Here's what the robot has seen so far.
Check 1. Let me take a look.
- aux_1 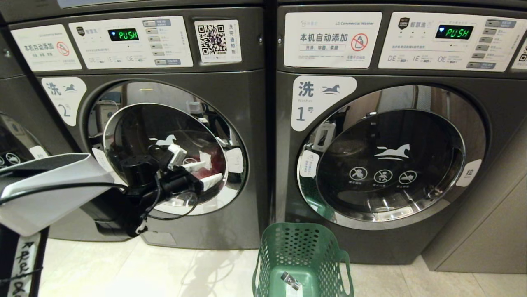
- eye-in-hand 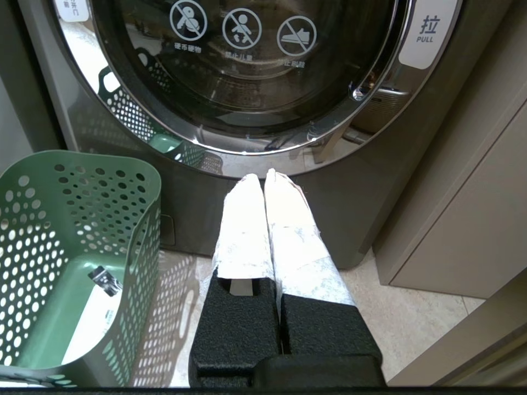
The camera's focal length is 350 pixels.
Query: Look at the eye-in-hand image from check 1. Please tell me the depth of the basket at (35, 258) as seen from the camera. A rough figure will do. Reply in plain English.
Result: It's about 68cm away.
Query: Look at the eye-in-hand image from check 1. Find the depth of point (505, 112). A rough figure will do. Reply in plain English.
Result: Point (505, 112) sits about 56cm away.
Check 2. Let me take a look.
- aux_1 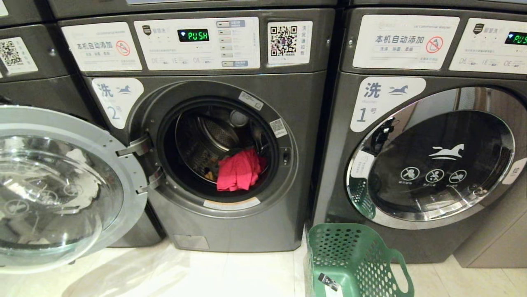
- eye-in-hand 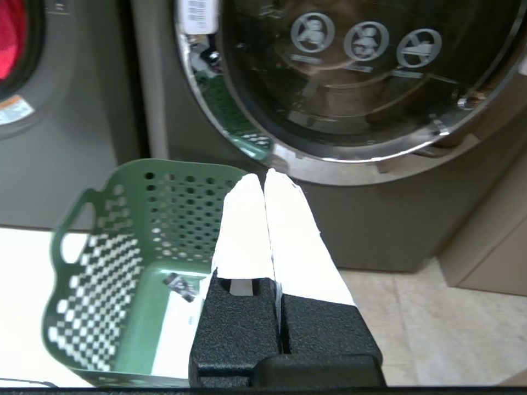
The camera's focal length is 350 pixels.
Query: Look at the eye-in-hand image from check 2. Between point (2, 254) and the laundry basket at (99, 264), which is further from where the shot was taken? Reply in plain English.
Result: I'd go with point (2, 254).
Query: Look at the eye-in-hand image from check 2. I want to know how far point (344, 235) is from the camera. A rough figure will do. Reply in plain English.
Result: Close to 83cm.
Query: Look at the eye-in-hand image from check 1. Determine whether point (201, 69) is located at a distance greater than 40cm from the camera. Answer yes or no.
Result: Yes.
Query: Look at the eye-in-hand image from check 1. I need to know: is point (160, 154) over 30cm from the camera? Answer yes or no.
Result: Yes.
